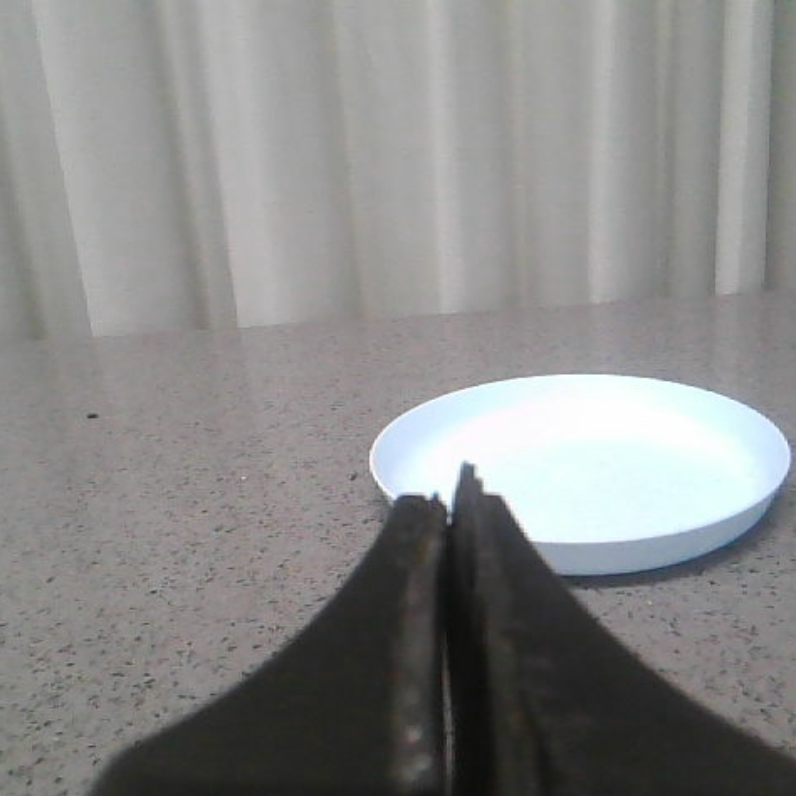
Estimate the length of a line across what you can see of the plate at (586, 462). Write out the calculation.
Actual size: about 17.4 cm
Edges: (371, 475), (788, 475)
Apparent size = 788 - 371 = 417 px
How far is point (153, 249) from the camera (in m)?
0.71
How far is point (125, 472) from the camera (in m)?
0.44
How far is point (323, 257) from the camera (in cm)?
71.2
